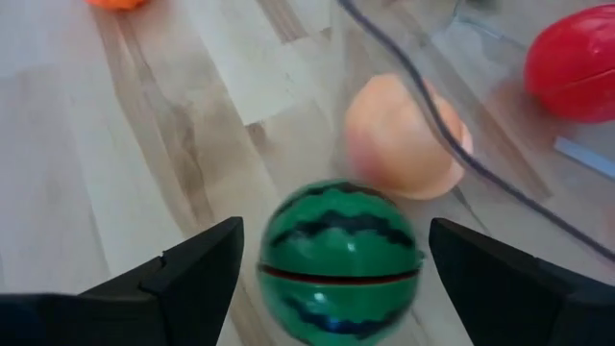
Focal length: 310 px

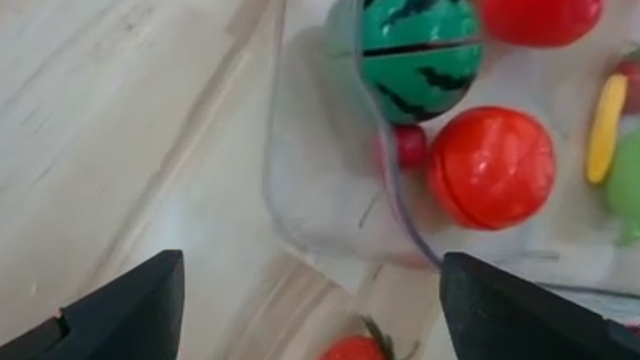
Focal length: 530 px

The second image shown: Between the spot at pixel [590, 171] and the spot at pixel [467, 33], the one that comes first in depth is the spot at pixel [467, 33].
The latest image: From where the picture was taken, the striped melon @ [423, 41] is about 20 cm away.
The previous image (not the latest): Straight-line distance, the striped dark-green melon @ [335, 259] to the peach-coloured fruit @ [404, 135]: 6 cm.
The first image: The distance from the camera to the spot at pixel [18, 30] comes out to 20 cm.
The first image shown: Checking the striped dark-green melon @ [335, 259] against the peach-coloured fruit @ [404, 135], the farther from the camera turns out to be the peach-coloured fruit.
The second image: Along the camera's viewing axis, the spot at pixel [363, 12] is 20 cm out.
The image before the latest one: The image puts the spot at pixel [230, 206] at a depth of 16 cm.
